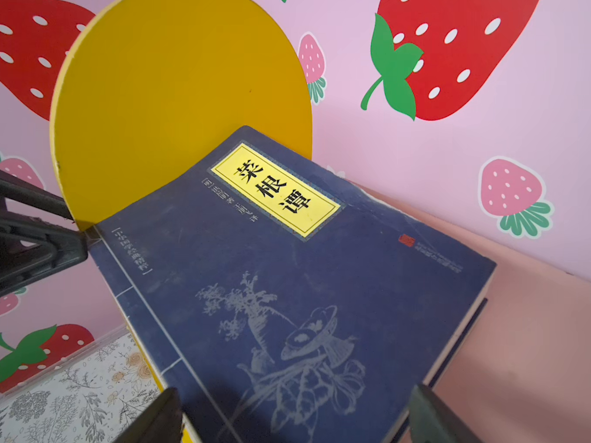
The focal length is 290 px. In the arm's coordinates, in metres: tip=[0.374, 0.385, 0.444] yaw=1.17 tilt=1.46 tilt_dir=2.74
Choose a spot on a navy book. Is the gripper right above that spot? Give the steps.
Navy book: at (289, 300)
Spot straight below the gripper: (291, 410)
Error right in the picture: about -0.002 m
Error up in the picture: about 0.040 m
Picture right, in the arm's axes = (cos(yaw), sin(yaw)) = (cos(1.17), sin(1.17)) = (0.390, 0.921)
Picture up, in the arm's axes = (-sin(yaw), cos(yaw)) = (-0.921, 0.390)
Move = error right * picture right + error up * picture up = -0.002 * (0.390, 0.921) + 0.040 * (-0.921, 0.390) = (-0.038, 0.014) m
Goal = tip + move = (0.374, 0.385) + (-0.038, 0.014) = (0.336, 0.399) m
Distance to move = sqrt((-0.038)^2 + 0.014^2) = 0.040 m
Lined up (within 0.02 m)? 0.040 >= 0.02, so no
